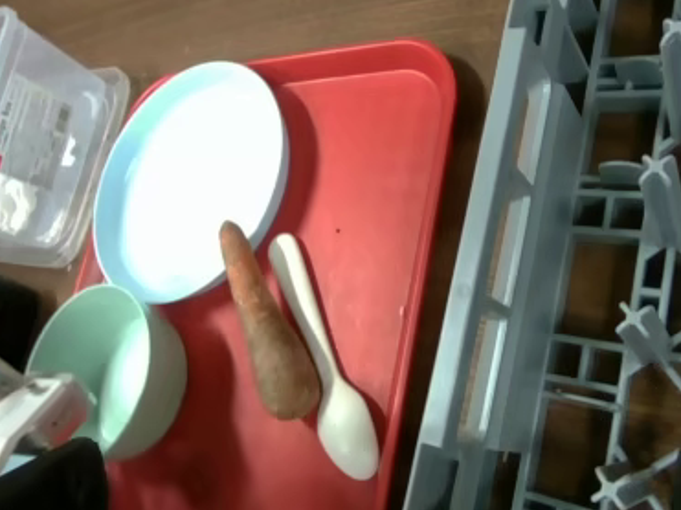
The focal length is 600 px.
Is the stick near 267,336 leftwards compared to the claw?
yep
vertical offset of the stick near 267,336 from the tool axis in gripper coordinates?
Move 0.108 m down.
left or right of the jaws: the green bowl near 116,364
The green bowl near 116,364? left.
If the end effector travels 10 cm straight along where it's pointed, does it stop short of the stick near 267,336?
yep
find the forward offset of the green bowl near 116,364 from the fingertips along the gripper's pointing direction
0.265 m.
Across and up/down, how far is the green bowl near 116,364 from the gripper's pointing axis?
Move 0.189 m left and 0.168 m down.
